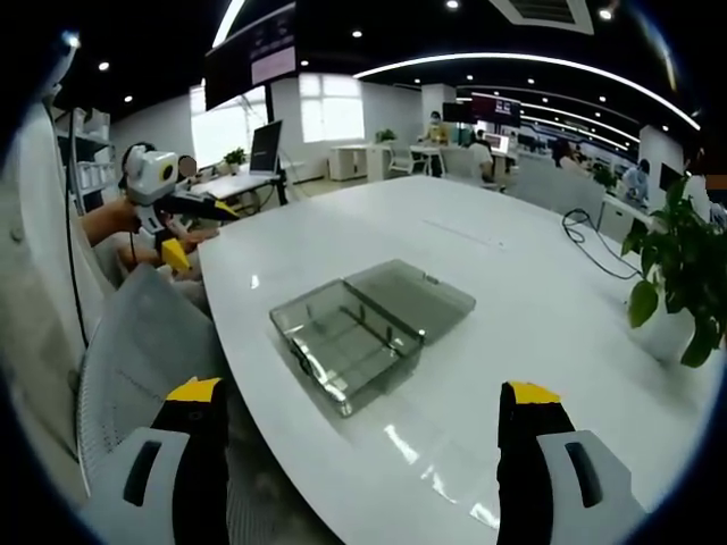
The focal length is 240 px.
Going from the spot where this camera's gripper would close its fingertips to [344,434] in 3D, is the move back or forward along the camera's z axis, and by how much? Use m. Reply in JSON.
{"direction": "forward", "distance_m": 0.077}

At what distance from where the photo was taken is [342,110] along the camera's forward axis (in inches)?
173.50

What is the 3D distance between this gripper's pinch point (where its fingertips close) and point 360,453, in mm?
120

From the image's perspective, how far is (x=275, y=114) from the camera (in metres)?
3.724

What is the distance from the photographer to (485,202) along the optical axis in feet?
2.715

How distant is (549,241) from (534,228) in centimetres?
8.6

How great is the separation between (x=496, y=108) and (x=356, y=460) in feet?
10.009

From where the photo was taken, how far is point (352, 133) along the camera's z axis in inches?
187.17

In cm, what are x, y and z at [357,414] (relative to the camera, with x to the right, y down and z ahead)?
(-0.7, 14.2, 22.0)

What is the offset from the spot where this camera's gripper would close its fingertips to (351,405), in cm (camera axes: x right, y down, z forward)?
(-1.7, 6.4, 8.7)

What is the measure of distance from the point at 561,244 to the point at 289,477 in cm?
79.2

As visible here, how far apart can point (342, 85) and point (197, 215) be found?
223.98 inches

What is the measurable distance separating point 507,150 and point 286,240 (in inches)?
107.10

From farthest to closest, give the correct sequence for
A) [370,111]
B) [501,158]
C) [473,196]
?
[370,111] → [501,158] → [473,196]

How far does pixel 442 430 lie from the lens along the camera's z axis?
0.644ft

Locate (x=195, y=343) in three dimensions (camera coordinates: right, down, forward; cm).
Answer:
(-25.3, 9.9, 28.7)

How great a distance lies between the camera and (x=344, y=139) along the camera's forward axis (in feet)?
15.512

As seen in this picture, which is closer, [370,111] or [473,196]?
[473,196]

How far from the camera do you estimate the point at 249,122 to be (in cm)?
348.7

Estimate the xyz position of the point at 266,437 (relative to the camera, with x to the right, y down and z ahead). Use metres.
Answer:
(-0.101, 0.166, 0.193)

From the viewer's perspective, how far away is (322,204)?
832mm

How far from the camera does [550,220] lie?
683mm

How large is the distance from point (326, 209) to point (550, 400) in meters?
0.794

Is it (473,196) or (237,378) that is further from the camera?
(473,196)

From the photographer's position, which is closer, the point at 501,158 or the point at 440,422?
the point at 440,422

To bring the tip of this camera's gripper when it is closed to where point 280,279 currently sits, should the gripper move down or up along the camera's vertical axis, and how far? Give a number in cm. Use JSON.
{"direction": "up", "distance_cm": 5.8}

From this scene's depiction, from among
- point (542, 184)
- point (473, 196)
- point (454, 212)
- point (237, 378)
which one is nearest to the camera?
point (237, 378)
